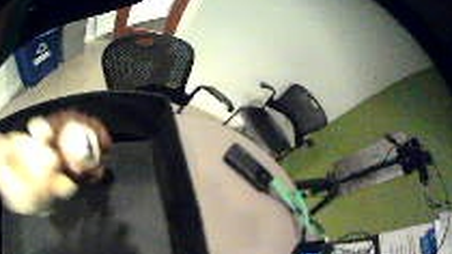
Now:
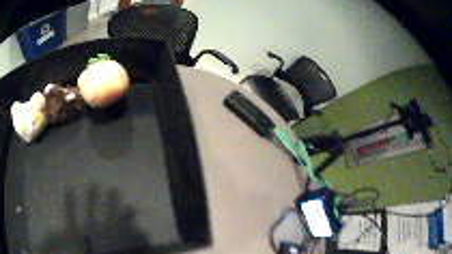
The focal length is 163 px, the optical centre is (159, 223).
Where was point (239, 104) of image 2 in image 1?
[239, 160]
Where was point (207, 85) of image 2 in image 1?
[206, 136]
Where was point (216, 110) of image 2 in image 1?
[215, 166]
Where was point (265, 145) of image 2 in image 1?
[263, 197]
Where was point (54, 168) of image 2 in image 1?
[55, 242]
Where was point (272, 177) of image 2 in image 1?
[270, 231]
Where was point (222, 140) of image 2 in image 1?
[223, 201]
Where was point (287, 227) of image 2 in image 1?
out of view
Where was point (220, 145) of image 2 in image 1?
[221, 206]
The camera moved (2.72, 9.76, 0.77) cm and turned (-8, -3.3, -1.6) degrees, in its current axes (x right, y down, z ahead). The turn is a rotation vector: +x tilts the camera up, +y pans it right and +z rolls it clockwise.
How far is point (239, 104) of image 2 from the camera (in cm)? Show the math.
Same point in image 1: (239, 160)
Lens distortion: too large to triangulate
Depth by eye ≈ 32.8 cm
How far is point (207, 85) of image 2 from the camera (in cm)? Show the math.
Same point in image 1: (206, 136)
Lens distortion: too large to triangulate
Depth by eye ≈ 36.4 cm
